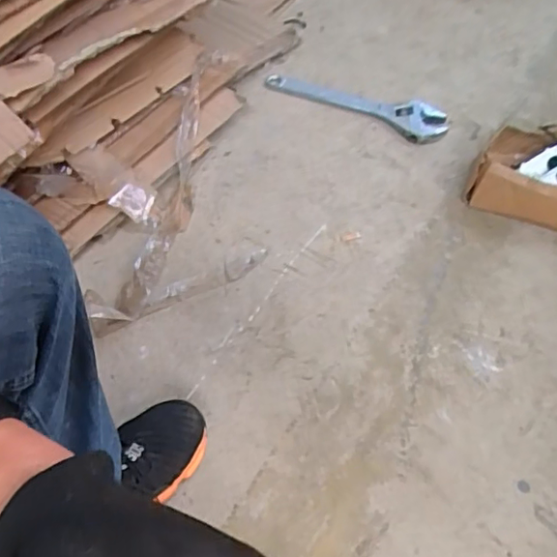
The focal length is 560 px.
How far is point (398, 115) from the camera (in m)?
1.044
